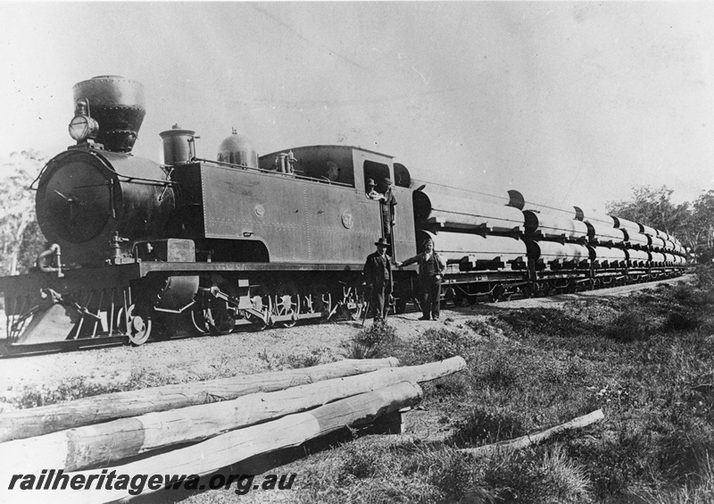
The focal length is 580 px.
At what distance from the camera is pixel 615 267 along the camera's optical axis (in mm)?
26219

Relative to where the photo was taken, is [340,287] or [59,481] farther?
[340,287]

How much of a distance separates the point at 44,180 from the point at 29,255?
41826 millimetres

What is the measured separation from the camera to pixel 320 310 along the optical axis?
10672 millimetres

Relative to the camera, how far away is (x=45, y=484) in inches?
109

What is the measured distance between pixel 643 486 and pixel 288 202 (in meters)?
7.13

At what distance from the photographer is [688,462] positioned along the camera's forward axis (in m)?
4.22

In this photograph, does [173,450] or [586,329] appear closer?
[173,450]

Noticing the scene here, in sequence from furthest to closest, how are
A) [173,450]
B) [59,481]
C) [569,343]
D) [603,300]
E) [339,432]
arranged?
[603,300], [569,343], [339,432], [173,450], [59,481]

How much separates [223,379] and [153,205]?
4.40 metres

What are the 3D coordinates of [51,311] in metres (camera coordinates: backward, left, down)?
(-7.22, 3.84, 0.75)

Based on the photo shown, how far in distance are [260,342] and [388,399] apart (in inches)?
125

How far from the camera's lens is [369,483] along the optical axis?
3.95 metres

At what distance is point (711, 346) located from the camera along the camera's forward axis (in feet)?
28.0

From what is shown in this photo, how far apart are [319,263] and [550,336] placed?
4334 millimetres

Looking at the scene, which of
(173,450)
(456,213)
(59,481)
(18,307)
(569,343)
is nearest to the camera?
(59,481)

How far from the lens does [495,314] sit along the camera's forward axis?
12633 millimetres

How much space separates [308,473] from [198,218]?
511cm

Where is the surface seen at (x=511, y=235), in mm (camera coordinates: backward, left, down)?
(-18234, -4910, -524)

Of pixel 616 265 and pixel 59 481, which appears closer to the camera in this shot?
pixel 59 481

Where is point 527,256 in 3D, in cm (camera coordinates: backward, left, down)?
(-1855, -551, 13)

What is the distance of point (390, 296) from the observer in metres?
11.7

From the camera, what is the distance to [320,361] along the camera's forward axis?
7.08 metres
